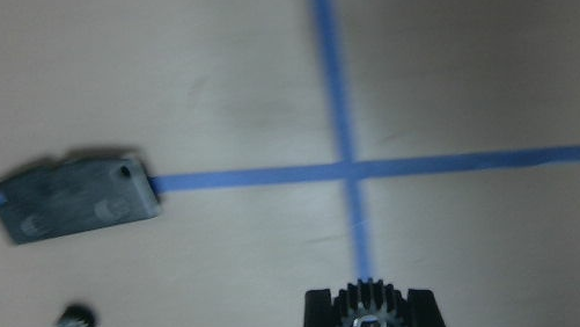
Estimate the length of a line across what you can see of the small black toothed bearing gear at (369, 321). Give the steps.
Physical size ≈ 1.9 cm
Edge pixels: (336, 322), (408, 320)
Apparent size = sqrt((408 - 336)^2 + (322 - 320)^2) = 72 px
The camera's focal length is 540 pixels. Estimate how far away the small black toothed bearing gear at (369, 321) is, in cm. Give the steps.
Distance from the camera = focal length * physical size / apparent size = 540 * 1.9 / 72 = 14.2 cm
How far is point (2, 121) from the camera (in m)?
0.27
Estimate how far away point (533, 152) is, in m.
0.26
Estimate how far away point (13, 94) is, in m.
0.27
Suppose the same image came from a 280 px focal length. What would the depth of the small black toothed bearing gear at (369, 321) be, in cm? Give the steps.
Distance from the camera = focal length * physical size / apparent size = 280 * 1.9 / 72 = 7.4 cm
